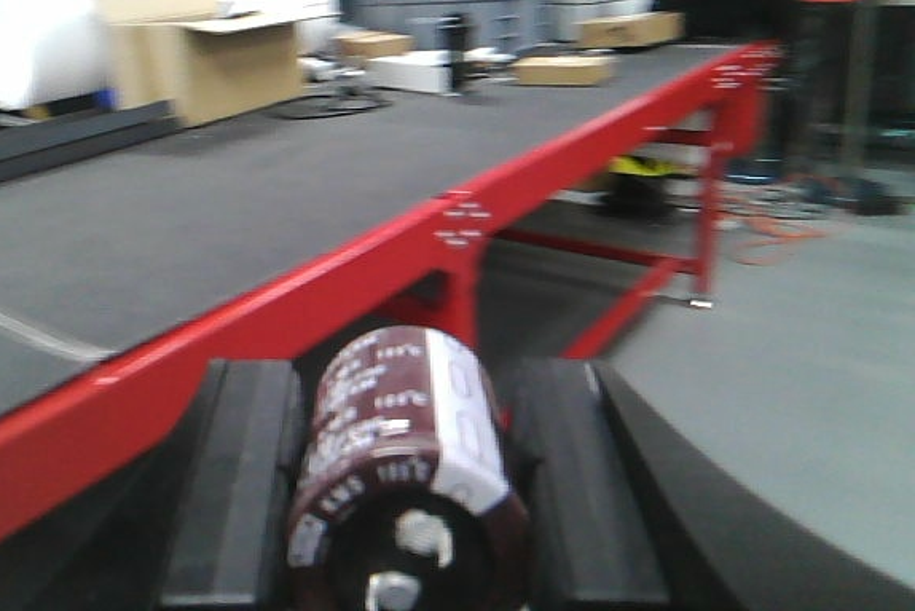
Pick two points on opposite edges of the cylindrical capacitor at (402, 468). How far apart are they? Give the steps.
Real span ~ 2.6 cm
Endpoints: (300, 468), (507, 468)
Apparent span = 507 - 300 = 207 px
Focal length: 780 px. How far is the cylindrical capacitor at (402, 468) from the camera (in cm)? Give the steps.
Distance = focal length * real span / apparent span = 780 * 2.6 / 207 = 9.8 cm
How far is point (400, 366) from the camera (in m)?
0.112
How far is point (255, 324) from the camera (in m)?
0.858
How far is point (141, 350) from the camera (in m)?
0.763
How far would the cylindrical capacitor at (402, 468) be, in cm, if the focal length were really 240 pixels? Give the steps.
Distance = focal length * real span / apparent span = 240 * 2.6 / 207 = 3.0 cm
